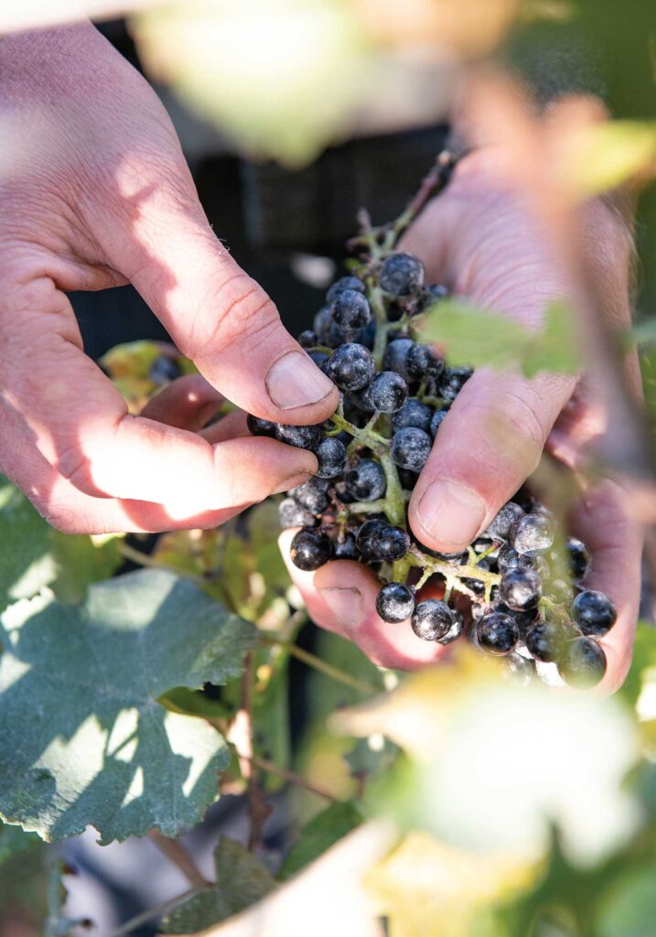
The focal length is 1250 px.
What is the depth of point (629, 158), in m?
0.192
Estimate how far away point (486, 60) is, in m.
0.160
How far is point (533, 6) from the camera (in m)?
0.173
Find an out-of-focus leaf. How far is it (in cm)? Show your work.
Position in the image: (505, 759)
Endpoints: (337, 715), (634, 799)
Size in pixels = sqrt((634 - 337)^2 + (799 - 715)^2) = 309 px
Physical size: about 5.5 cm
Depth = focal length * physical size / size in pixels = 1250 * 5.5 / 309 = 22.2 cm
